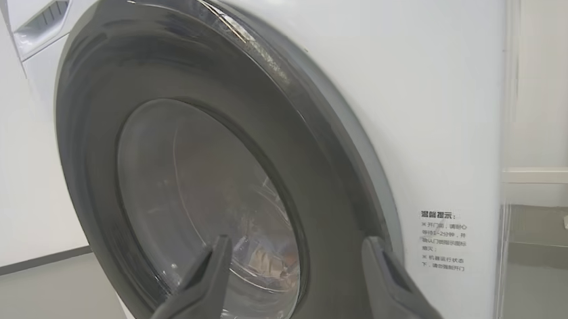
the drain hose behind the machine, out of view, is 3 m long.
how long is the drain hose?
the drain hose is 3 m long.

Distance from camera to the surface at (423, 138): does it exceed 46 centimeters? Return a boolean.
false

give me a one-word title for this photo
laundry

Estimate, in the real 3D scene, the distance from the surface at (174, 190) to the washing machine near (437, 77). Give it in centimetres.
about 36.7 centimeters

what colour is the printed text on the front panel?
the printed text is dark grey.

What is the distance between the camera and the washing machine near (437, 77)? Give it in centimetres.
about 19.6 centimeters

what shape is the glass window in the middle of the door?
it's round, though it looks oval from this angle.

